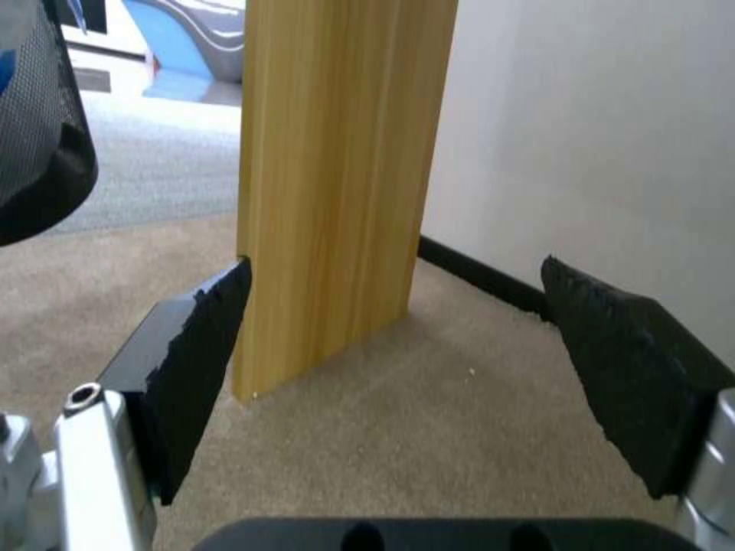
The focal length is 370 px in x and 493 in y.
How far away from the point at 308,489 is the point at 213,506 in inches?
3.77

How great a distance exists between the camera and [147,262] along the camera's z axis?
78.4cm

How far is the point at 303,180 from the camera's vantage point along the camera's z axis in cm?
49.6

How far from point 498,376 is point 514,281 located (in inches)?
12.92

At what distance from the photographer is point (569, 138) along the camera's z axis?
82.2 centimetres

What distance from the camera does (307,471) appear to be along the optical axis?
1.395ft

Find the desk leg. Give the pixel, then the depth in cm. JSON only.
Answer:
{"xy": [337, 175], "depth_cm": 54.1}

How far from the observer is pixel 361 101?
1.787 ft

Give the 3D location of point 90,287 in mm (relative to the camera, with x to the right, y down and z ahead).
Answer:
(-497, 16, 662)

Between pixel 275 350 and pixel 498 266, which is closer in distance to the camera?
pixel 275 350

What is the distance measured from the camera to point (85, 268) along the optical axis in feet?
2.319

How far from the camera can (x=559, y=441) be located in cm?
54.8

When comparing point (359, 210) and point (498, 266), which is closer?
point (359, 210)

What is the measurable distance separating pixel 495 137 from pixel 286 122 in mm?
637

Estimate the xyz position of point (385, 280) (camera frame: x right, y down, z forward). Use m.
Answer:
(0.032, 0.007, 0.697)

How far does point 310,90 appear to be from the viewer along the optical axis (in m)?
0.470

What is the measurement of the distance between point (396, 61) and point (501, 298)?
1.820 ft

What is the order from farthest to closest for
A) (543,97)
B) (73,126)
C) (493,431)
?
(543,97) > (493,431) > (73,126)
